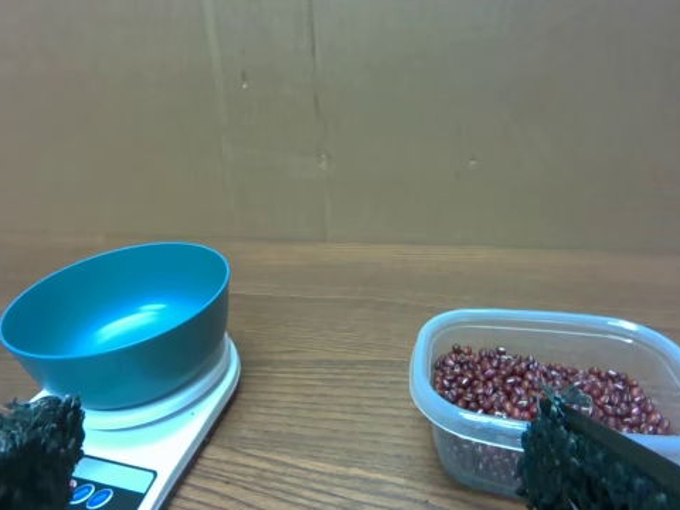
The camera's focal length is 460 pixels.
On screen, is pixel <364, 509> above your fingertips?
No

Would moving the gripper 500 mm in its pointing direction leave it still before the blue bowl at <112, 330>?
No

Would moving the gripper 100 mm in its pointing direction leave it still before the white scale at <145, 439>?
Yes

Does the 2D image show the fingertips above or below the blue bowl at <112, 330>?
Below

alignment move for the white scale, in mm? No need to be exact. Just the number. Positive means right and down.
-114, 178

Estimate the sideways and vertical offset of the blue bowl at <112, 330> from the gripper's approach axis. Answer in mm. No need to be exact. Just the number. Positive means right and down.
-177, 162

